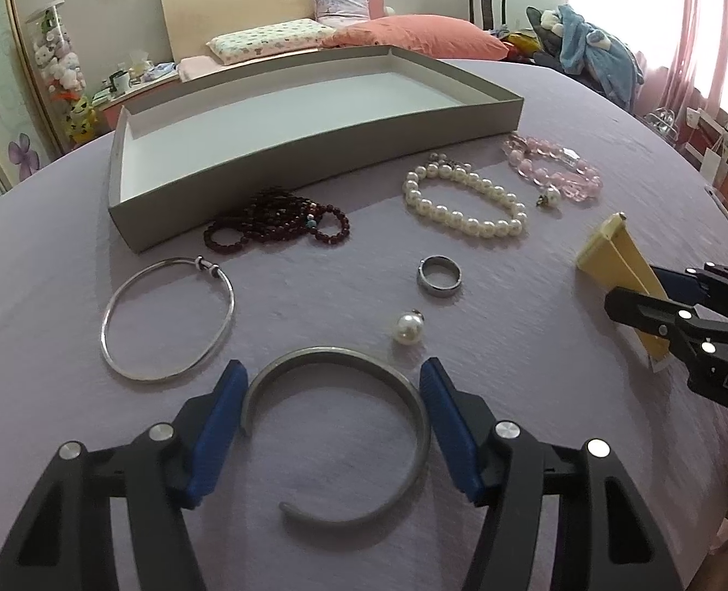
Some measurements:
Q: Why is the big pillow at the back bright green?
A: It isn't green; it's coral pink.
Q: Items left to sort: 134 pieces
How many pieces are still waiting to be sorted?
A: 134 pieces
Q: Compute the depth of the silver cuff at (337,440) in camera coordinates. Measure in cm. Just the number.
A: 11.2
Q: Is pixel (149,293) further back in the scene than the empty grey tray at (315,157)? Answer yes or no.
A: no
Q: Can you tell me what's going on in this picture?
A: A gripper is positioned around an open bangle on a cloth-covered surface, with other jewellery and an open box nearby in what looks like a bedroom.
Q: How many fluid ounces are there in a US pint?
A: A US pint holds 16 US fluid ounces.
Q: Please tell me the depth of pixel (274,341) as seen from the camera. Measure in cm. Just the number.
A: 13.4
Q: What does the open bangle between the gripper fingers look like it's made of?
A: Silver-coloured metal
